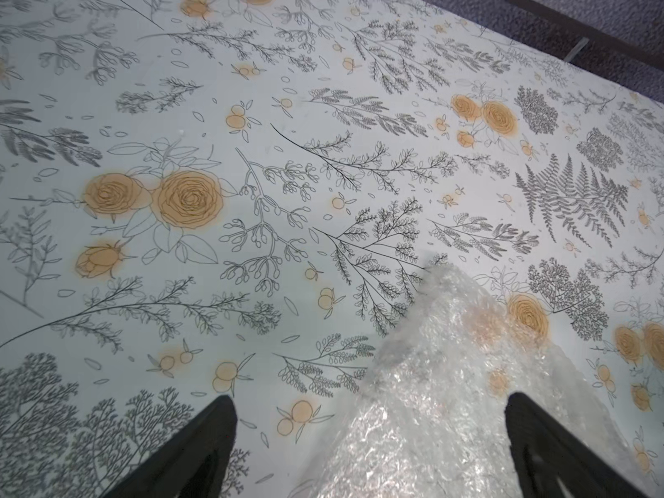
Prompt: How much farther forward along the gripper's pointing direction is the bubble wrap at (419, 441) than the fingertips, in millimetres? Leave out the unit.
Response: 40

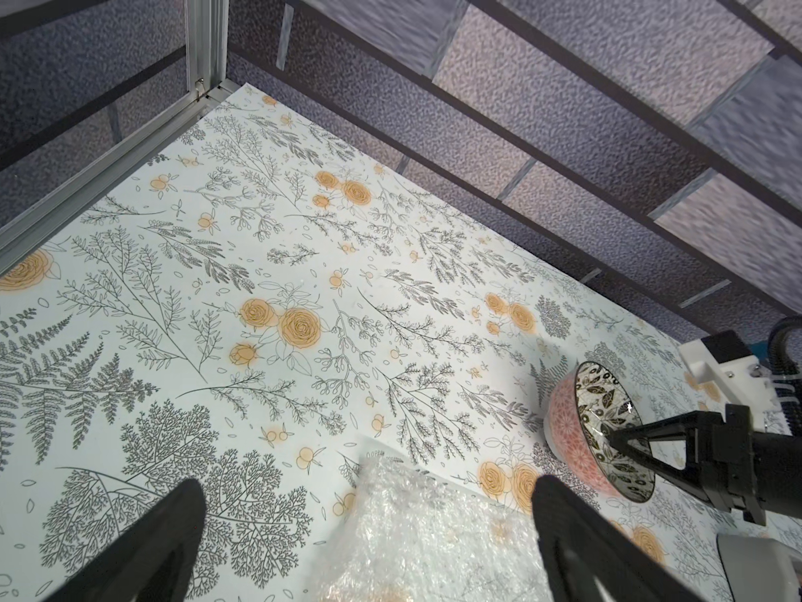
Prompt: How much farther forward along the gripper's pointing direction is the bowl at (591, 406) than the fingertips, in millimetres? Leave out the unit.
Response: 202

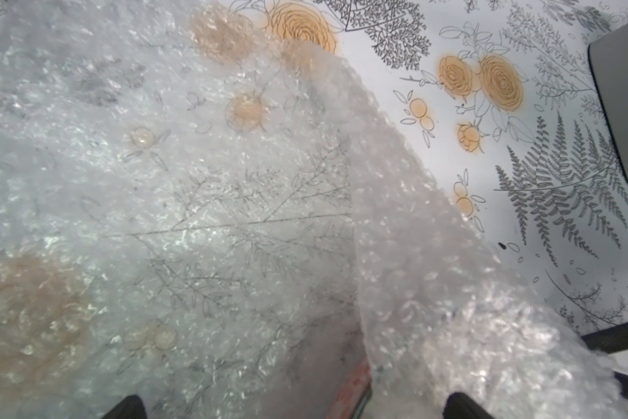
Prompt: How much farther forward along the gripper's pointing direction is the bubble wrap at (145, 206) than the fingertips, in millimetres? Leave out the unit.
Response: 53

